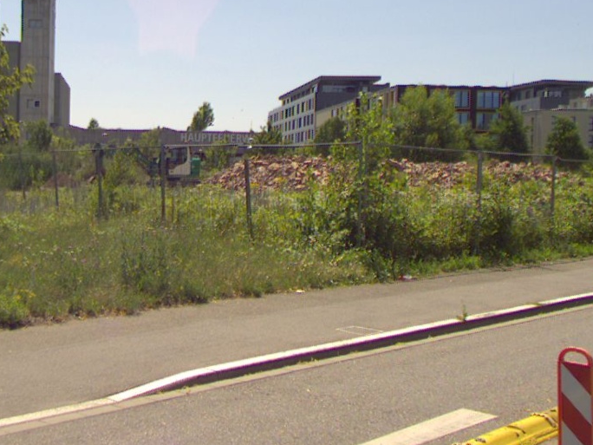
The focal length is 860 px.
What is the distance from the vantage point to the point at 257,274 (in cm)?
1097

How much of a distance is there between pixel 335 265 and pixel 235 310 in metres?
3.07

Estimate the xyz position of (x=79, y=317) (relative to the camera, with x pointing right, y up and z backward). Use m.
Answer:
(-2.16, -0.92, -8.41)

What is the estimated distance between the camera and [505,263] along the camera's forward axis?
16.2 meters

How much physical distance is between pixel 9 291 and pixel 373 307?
4061 mm

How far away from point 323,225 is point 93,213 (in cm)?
928

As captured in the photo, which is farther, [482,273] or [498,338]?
[482,273]

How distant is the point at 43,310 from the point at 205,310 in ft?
5.88

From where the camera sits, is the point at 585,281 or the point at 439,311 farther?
the point at 585,281

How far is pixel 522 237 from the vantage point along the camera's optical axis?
59.2 feet

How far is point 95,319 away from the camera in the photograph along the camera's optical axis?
8340 mm

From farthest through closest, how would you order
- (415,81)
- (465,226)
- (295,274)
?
(415,81)
(465,226)
(295,274)

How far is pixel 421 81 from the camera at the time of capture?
74.1 meters

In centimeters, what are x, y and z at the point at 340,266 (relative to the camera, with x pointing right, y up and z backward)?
(56, -58, -1243)

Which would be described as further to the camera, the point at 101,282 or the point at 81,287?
the point at 101,282

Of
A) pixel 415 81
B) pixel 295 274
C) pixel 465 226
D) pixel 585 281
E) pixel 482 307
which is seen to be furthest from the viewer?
pixel 415 81

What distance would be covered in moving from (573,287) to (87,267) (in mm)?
6931

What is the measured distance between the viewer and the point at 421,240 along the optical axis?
15.0 m

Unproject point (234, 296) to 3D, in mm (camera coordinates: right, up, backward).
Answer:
(-757, -845, -10391)

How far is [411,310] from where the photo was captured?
33.3 feet

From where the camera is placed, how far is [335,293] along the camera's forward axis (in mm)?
11165

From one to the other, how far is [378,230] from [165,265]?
5010 mm

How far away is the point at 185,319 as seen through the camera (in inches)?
339
